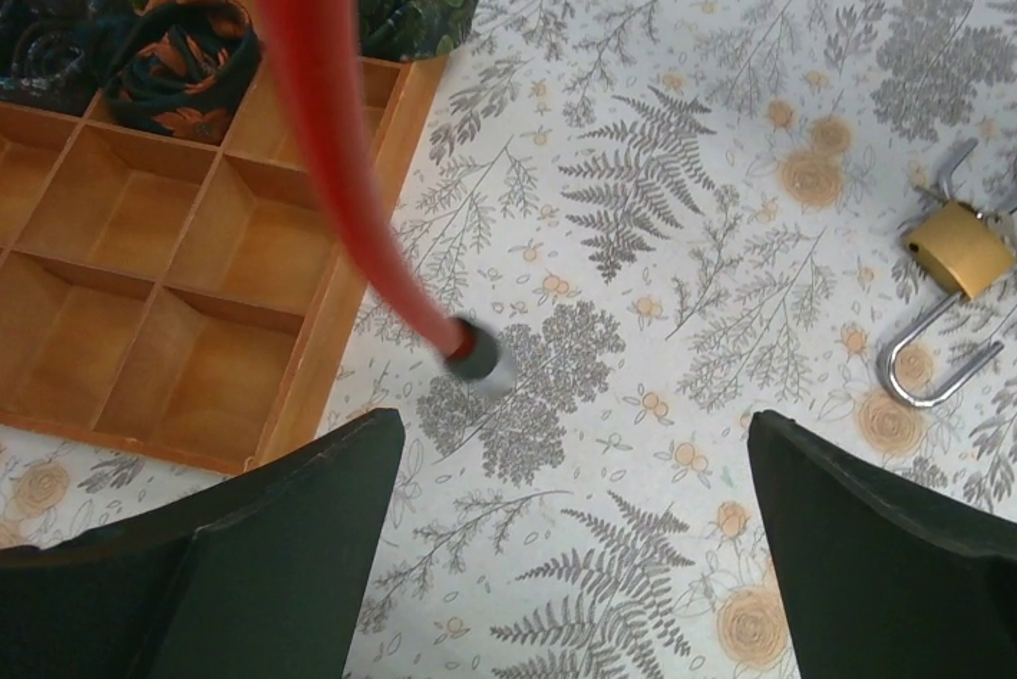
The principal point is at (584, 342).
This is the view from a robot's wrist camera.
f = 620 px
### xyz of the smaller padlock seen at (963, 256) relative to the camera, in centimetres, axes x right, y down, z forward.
(24.3, -5.5, 39.2)

